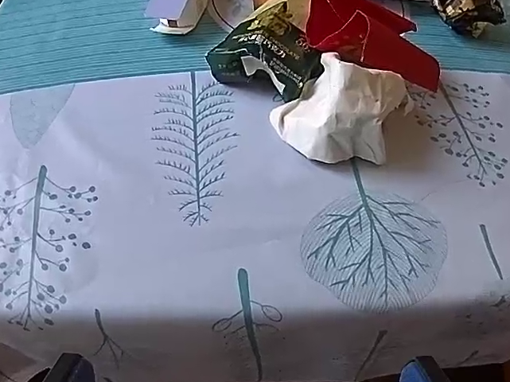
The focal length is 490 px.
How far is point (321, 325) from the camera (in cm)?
31.3
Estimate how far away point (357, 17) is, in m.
0.33
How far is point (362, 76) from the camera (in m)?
0.32
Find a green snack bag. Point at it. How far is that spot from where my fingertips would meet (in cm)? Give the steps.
Where the fingertips would meet: at (239, 366), depth ≈ 13.1 cm
Green snack bag: at (265, 47), depth ≈ 36.7 cm
Forward = object depth − fingertip depth = 36.7 − 13.1 = 23.6 cm
Right of the fingertips ≈ 2.0 cm
Down from the fingertips ≈ -18.4 cm
Total distance = √(forward² + right² + down²) = √(23.6² + 2.0² + (-18.4)²) = 30.0 cm
